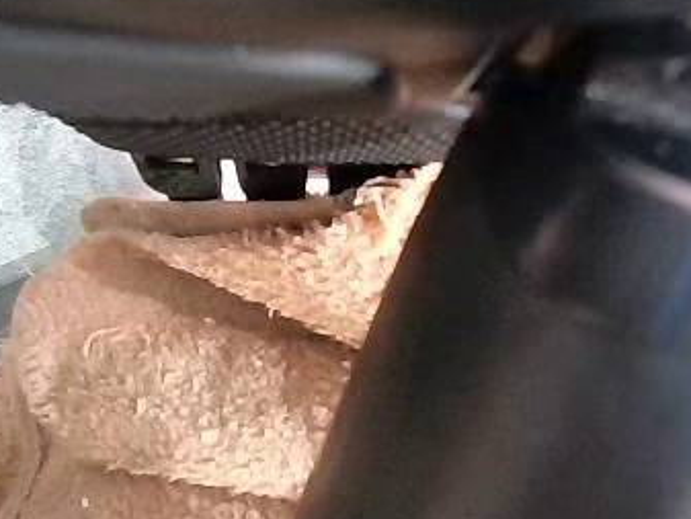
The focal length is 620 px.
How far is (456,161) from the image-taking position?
0.068 m

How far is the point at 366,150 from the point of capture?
8.1 centimetres

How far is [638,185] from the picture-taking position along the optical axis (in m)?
0.058

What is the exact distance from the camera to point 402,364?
6.7cm

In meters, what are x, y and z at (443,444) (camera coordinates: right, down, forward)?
(0.010, 0.019, 0.063)

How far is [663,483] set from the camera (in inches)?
2.47

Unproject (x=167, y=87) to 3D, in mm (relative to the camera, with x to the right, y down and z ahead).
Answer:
(-17, -16, 61)

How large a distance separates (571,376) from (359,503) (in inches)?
1.05

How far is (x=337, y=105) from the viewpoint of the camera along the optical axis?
6.5 centimetres

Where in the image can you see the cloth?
(167, 421)

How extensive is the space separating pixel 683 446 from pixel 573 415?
0.038 feet

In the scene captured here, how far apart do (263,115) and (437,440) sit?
0.126 ft

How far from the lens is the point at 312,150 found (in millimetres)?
82

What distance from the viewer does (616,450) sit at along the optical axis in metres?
0.061

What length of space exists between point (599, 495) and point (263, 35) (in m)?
0.053
